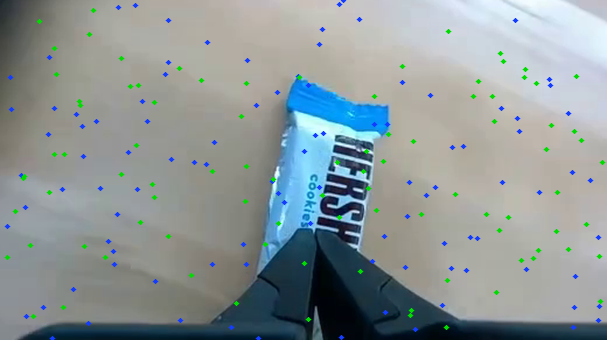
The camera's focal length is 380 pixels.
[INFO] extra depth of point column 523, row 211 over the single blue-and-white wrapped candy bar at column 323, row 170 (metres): 0.022
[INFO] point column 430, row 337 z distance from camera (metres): 0.041
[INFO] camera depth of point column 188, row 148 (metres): 0.118
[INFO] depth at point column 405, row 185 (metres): 0.130
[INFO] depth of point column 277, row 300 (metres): 0.064
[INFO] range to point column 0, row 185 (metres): 0.106
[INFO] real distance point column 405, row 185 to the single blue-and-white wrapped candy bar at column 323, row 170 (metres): 0.032
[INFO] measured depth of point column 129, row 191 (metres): 0.113
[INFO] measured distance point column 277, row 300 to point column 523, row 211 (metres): 0.112
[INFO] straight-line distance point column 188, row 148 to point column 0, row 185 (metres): 0.056
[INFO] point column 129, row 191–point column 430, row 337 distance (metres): 0.099
